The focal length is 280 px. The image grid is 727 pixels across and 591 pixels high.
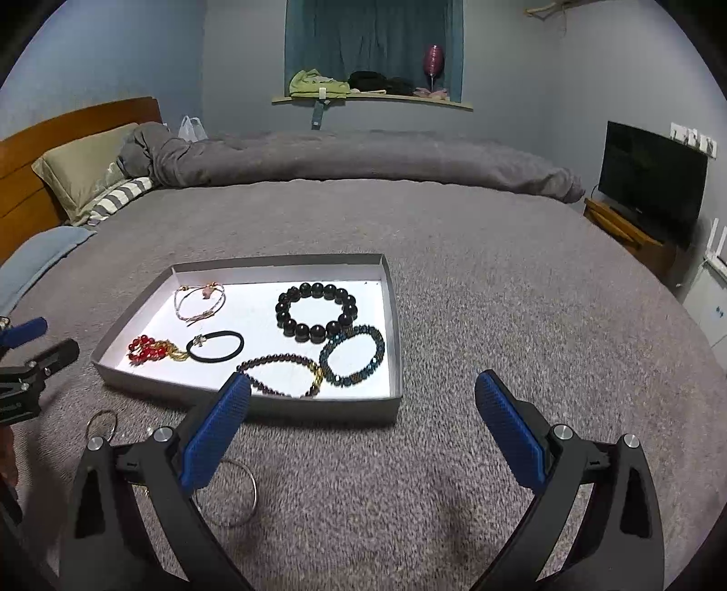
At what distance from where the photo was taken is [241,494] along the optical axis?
5.17 inches

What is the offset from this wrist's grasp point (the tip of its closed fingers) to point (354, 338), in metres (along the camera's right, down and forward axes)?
(-0.006, 0.000, 0.124)

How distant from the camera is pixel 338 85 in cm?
171.9

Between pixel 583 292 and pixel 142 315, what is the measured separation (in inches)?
22.79

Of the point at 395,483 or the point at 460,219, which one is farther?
the point at 460,219

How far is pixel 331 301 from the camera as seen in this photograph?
11.80 inches

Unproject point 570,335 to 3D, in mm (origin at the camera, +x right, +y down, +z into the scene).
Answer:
(227, 40, 238)

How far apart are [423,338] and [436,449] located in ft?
0.366

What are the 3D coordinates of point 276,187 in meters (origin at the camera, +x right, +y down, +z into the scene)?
(-0.232, -0.306, 0.710)

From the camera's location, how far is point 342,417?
6.84 inches

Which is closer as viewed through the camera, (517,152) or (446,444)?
(446,444)

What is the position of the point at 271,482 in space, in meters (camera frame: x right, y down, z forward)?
(-0.055, 0.115, 0.141)

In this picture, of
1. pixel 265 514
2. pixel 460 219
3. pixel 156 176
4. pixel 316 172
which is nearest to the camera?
pixel 265 514

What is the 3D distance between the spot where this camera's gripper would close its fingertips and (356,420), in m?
0.066

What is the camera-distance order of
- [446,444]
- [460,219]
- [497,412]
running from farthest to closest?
1. [460,219]
2. [446,444]
3. [497,412]

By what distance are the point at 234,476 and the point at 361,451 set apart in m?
0.086

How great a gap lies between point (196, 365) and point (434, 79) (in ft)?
9.539

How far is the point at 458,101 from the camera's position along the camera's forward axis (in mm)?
1752

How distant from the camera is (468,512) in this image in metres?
0.123

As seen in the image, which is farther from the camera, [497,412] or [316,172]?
[316,172]

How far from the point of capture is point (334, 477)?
146 mm

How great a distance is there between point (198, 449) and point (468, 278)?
33.8 cm

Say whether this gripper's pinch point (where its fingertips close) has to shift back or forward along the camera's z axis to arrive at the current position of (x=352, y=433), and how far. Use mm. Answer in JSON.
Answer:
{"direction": "forward", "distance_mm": 43}

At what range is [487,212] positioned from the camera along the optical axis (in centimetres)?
55.4

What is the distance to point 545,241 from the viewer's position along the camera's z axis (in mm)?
443

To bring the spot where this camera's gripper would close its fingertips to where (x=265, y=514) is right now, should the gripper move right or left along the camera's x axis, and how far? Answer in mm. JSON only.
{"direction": "left", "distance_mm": 58}

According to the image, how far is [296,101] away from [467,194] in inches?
74.56
